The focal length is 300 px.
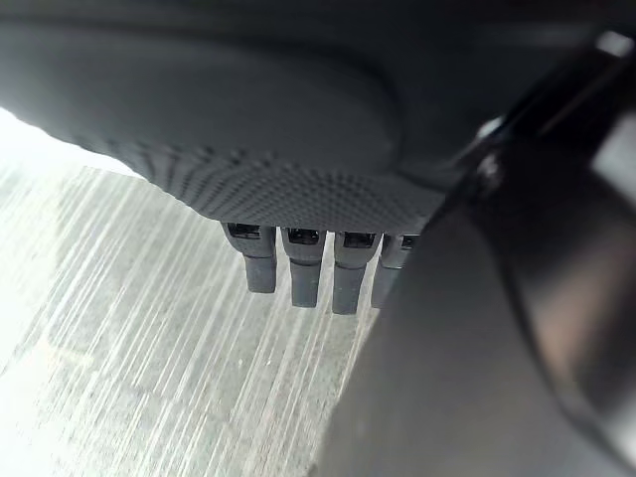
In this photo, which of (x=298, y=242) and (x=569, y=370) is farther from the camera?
(x=298, y=242)

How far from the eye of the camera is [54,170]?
436 mm

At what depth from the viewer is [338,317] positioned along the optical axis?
404mm

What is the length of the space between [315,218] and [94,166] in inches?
20.07

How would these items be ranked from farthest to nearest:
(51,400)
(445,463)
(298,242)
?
1. (51,400)
2. (298,242)
3. (445,463)

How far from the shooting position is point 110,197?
42.5 centimetres

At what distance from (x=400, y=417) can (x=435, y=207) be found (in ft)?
0.160

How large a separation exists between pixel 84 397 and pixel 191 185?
42.7 cm

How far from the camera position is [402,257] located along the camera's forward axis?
0.117 m

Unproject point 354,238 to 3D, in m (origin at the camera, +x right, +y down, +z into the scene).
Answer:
(0.008, -0.004, 0.106)

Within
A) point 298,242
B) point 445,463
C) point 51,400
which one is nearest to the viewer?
point 445,463

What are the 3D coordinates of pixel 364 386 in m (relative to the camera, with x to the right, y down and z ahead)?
(0.008, 0.034, 0.075)

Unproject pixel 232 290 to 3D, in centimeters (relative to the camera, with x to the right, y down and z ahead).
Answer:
(-13.4, 5.4, 40.2)

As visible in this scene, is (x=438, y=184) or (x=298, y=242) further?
(x=298, y=242)

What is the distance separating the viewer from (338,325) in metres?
0.400

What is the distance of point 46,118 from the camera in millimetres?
53

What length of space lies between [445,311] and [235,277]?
379 mm

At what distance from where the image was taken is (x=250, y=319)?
39.5 centimetres

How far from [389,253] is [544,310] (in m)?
0.060

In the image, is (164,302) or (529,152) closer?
(529,152)

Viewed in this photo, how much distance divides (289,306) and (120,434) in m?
0.240

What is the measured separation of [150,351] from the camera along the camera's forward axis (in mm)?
374

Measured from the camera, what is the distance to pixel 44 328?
371 millimetres
